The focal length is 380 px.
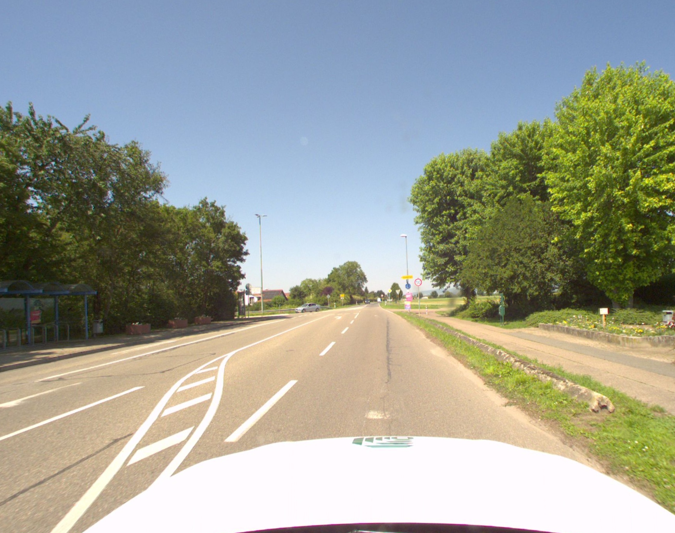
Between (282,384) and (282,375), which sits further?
(282,375)

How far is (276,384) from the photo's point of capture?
6592 millimetres

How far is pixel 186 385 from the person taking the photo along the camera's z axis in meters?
7.04

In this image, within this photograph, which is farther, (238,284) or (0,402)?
(238,284)

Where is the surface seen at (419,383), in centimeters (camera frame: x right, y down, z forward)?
(146, 202, 634)

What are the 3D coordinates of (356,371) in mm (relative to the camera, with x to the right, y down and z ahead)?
(423, 2090, 7430)

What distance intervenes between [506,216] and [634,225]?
7231 millimetres

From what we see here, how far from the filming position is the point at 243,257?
3960 cm

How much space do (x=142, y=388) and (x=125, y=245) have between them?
1798cm

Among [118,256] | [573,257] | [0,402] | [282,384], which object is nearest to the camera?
[282,384]

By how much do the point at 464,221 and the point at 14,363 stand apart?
26.1m

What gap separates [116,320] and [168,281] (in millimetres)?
8236

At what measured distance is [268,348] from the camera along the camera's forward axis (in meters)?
11.9

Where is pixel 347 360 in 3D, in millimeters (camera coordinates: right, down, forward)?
(272, 2216, 8847)

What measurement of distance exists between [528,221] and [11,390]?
23.4m

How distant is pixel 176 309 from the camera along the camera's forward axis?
31.2 m

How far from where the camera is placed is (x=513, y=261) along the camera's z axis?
19.6 m

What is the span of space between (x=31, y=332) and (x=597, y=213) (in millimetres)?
26564

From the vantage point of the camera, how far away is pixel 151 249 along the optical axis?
87.0 feet

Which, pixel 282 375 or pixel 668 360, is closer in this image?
pixel 282 375

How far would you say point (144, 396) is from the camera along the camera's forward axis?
21.4 feet

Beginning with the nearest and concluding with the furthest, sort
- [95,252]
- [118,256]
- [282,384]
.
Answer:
1. [282,384]
2. [95,252]
3. [118,256]

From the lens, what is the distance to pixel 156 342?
59.0 ft
